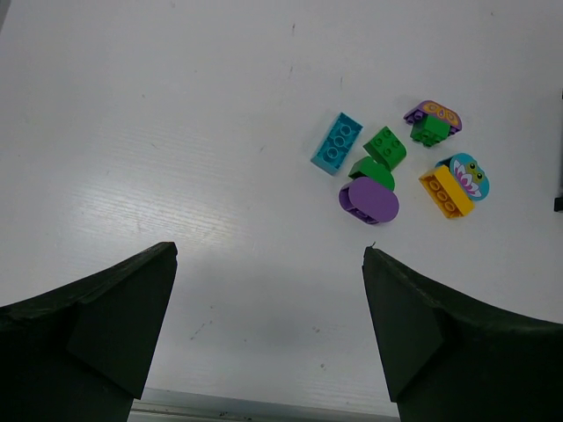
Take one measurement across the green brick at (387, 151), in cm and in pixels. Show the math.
Physical size ~ 4.6 cm
Endpoints: (374, 136), (399, 164)
Size in pixels = sqrt((399 - 374)**2 + (164 - 136)**2) = 38 px
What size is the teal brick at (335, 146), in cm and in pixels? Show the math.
Physical size ~ 6.9 cm
Endpoints: (322, 169), (352, 118)
Size in pixels = sqrt((352 - 322)**2 + (169 - 118)**2) = 59 px
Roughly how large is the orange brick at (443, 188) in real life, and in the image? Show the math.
Physical size ~ 6.6 cm
Endpoints: (431, 171), (463, 216)
Size in pixels = sqrt((463 - 431)**2 + (216 - 171)**2) = 55 px
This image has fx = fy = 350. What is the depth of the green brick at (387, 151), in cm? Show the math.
Depth = focal length * physical size / size in pixels = 350 * 4.6 / 38 = 42.4 cm
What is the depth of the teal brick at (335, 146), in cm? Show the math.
Depth = focal length * physical size / size in pixels = 350 * 6.9 / 59 = 40.9 cm
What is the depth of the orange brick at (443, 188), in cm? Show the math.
Depth = focal length * physical size / size in pixels = 350 * 6.6 / 55 = 42.0 cm
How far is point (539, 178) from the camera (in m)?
0.470
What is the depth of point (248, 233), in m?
0.380
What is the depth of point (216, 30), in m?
0.398
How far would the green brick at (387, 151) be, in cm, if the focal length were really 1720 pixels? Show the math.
Depth = focal length * physical size / size in pixels = 1720 * 4.6 / 38 = 208.2 cm
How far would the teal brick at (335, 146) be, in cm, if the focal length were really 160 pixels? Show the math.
Depth = focal length * physical size / size in pixels = 160 * 6.9 / 59 = 18.7 cm
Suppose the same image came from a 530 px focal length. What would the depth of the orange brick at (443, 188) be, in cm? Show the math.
Depth = focal length * physical size / size in pixels = 530 * 6.6 / 55 = 63.6 cm
